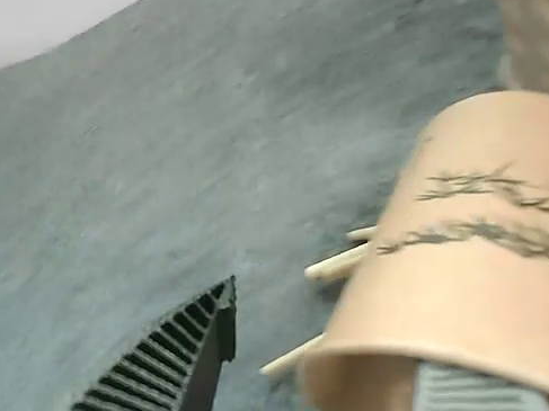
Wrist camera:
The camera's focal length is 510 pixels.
Is pixel <281, 28> farther from the camera than pixel <127, 36>?
A) No
B) Yes
-> A
Which of these is closer to the viewer: pixel <72, 374> or pixel <1, 303>?
A) pixel <1, 303>
B) pixel <72, 374>
-> B
the depth at pixel <178, 155>?
A) 4.2 in
B) 19.4 in
C) 7.0 in
D) 11.7 in
-> D
Determine whether pixel <302, 76> is located at a distance greater than 20 in from the camera.
A) No
B) Yes
-> A
What's the spatial distance between pixel <176, 172> and pixel <127, 36>?
A) 7.2 in
B) 4.6 in
C) 2.9 in
D) 11.3 in
-> A
Please compute the straight-line distance between pixel <1, 303> and pixel <281, 28>.
A) 6.2 in
B) 9.4 in
-> B
